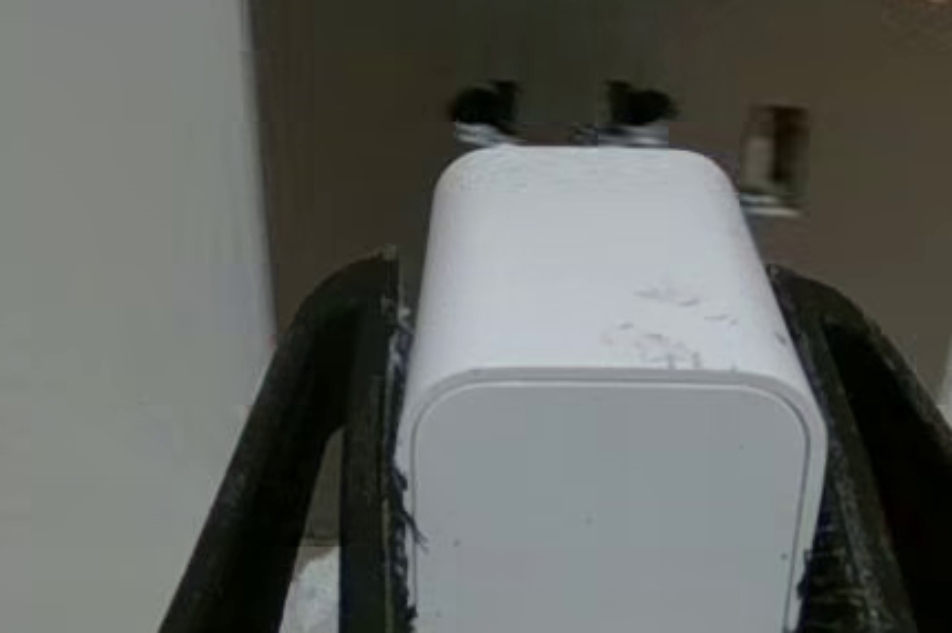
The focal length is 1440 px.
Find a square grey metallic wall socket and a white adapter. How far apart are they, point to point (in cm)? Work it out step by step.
Square grey metallic wall socket: pixel (815, 23), depth ≈ 16.9 cm
White adapter: pixel (607, 437), depth ≈ 9.5 cm
Offset in the image plane ≈ 5.5 cm
Depth offset = 16.9 - 9.5 = 7.4 cm
Total distance = sqrt(offset in the image plane^2 + depth offset^2) = sqrt(5.5^2 + 7.4^2) = 9.2 cm
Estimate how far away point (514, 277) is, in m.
0.10
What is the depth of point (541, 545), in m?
0.10
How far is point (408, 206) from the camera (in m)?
0.18
